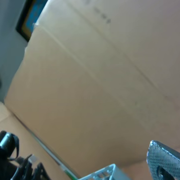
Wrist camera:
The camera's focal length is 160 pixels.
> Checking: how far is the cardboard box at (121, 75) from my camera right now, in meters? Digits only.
0.628
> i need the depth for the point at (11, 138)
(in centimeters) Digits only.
49.5
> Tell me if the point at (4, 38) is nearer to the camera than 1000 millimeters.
Nope
